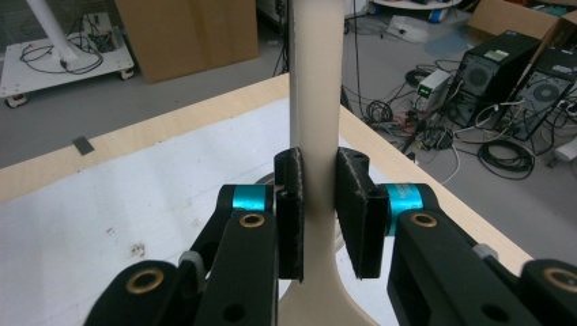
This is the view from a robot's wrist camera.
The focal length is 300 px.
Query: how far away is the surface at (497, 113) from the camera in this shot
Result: 141 centimeters
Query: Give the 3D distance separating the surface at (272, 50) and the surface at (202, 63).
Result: 51 centimeters
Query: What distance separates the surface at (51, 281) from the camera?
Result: 33 centimeters
